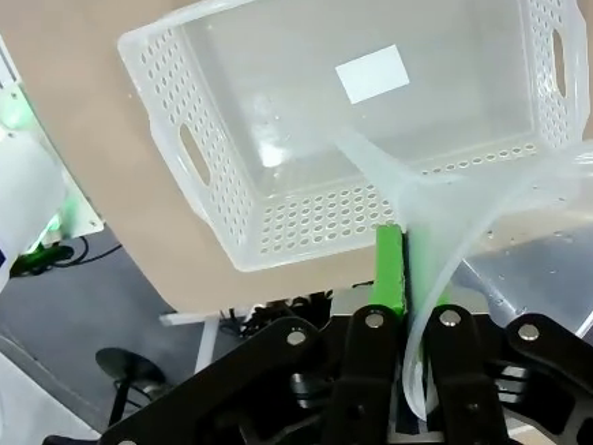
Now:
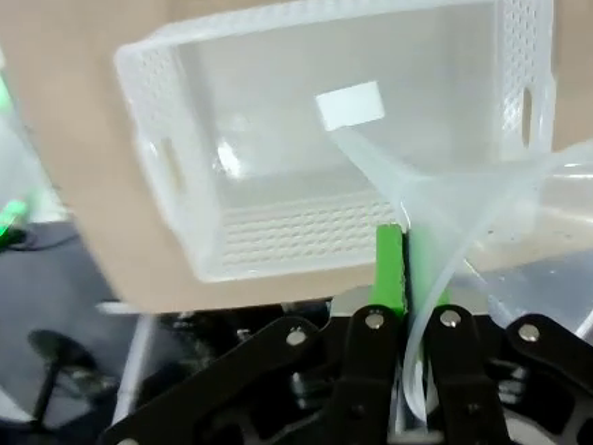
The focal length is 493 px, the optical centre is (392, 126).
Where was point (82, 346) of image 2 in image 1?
[150, 360]
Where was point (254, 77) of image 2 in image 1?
[269, 54]
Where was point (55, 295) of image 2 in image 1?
[112, 311]
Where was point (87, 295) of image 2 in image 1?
[149, 308]
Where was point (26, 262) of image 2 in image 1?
[76, 278]
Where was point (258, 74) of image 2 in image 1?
[273, 51]
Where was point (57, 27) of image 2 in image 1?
[67, 30]
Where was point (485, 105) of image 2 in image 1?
[515, 59]
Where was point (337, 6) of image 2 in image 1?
out of view
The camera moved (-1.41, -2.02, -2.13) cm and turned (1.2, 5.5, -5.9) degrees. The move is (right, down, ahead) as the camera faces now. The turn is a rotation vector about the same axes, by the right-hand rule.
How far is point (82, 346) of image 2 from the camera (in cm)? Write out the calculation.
In image 1: (150, 360)
Lens distortion: too large to triangulate
Depth ≈ 179.9 cm
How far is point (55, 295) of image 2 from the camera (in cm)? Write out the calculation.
In image 1: (112, 311)
Lens distortion: too large to triangulate
Depth ≈ 162.3 cm
